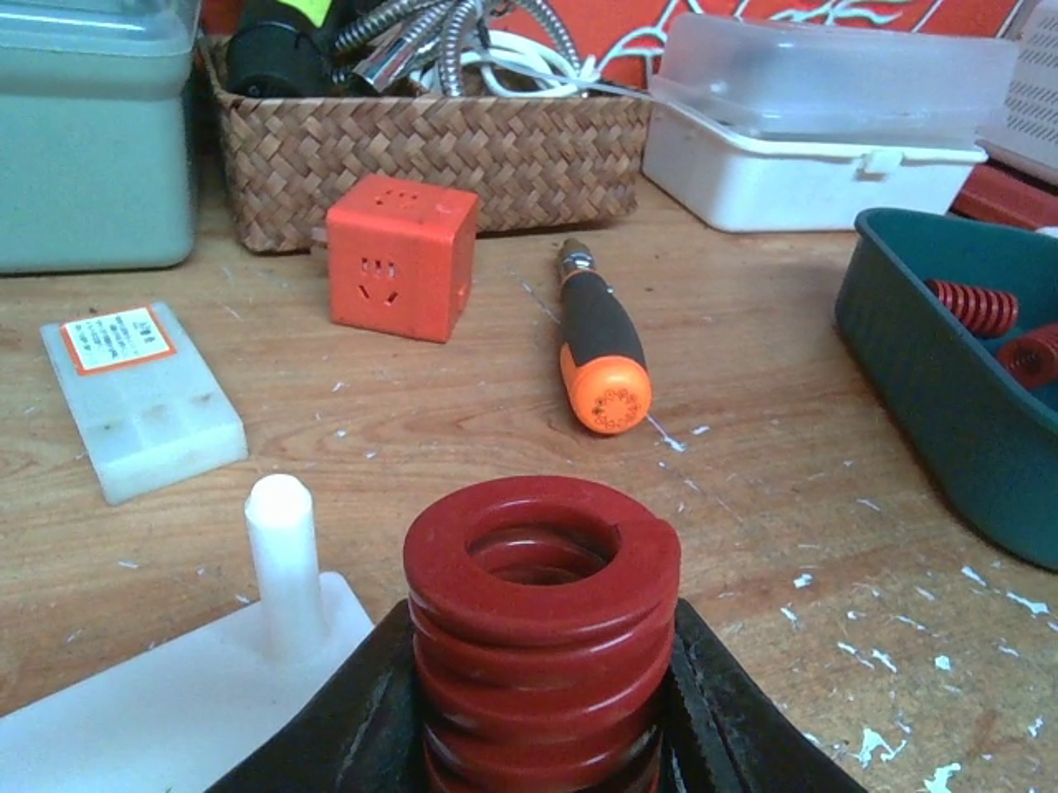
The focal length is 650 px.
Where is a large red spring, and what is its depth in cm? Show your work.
Pixel: (519, 706)
Edges: (415, 634), (673, 634)
Apparent span = 673 - 415 = 258 px
Real span: about 2.9 cm
Depth = focal length * real span / apparent span = 650 * 2.9 / 258 = 7.3 cm
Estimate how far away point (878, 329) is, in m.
0.337
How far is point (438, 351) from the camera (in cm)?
31.7
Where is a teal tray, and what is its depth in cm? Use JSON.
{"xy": [982, 433], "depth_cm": 25.1}
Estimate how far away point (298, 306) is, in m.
0.331
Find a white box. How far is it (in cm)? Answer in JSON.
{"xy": [744, 182], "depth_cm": 46.9}
